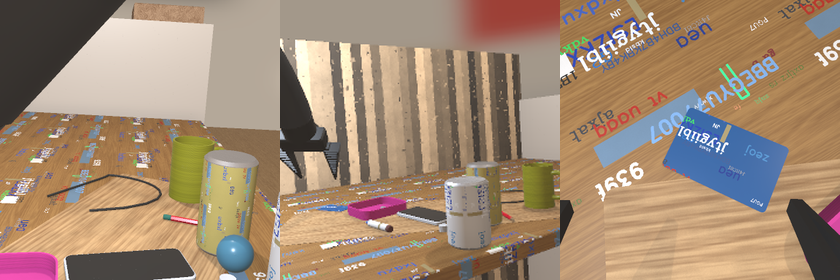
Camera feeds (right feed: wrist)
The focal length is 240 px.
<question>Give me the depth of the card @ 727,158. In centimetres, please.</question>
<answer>18.6</answer>
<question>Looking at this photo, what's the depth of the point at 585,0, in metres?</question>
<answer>0.226</answer>
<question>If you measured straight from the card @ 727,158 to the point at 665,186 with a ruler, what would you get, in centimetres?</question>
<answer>5.2</answer>
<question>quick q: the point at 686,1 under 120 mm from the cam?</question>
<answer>Nope</answer>
